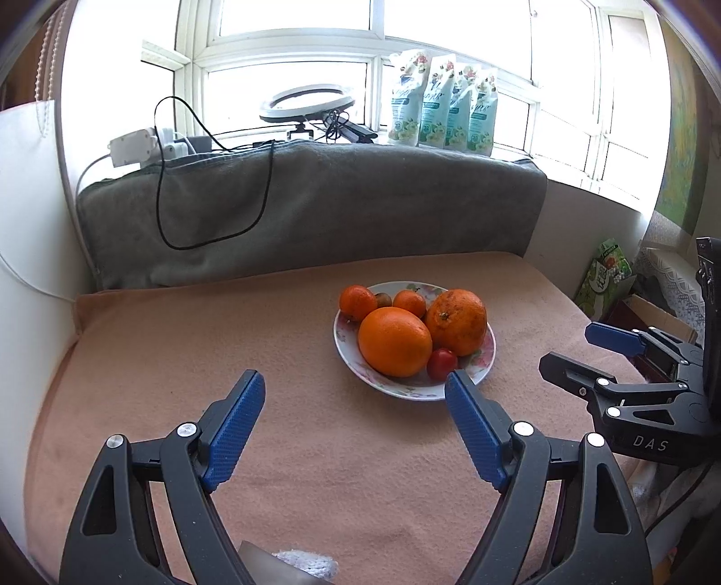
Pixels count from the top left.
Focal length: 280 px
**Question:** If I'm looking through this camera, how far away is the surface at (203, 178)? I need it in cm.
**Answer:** 29.2 cm.

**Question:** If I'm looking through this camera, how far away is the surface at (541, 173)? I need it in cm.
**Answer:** 40.7 cm.

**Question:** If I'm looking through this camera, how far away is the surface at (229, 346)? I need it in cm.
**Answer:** 30.3 cm.

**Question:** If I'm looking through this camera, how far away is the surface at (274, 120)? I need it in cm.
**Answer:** 51.4 cm.

